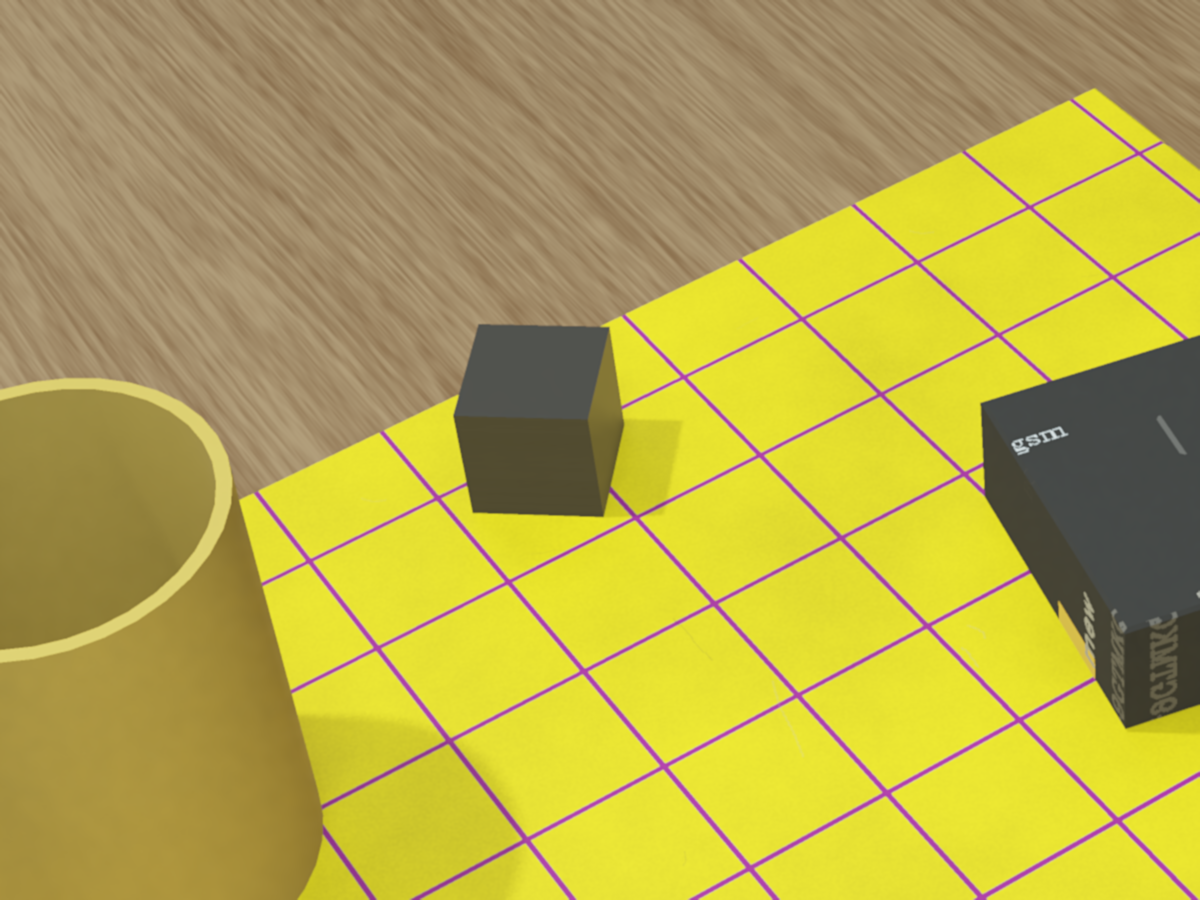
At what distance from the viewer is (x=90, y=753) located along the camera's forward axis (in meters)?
0.587

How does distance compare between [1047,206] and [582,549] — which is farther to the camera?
[1047,206]

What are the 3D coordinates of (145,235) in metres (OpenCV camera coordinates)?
(-0.273, -0.129, 1.934)

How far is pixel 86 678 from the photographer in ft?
1.883

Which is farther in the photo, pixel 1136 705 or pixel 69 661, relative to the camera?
pixel 1136 705

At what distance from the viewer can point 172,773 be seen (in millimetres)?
598

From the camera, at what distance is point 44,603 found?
2.151 feet

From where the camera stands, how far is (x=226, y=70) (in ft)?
6.713

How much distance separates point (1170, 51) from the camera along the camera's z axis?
194.7 cm

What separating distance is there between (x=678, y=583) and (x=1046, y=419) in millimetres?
87

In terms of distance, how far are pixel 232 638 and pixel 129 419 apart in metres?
0.053

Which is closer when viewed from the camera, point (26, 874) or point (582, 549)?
point (26, 874)

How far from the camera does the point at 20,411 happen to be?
2.041ft

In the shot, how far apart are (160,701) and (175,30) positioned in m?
1.544

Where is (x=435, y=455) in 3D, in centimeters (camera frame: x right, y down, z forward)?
(-3.8, 0.1, 73.6)

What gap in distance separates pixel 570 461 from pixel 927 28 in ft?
4.368

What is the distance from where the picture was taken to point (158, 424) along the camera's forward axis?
2.026 feet
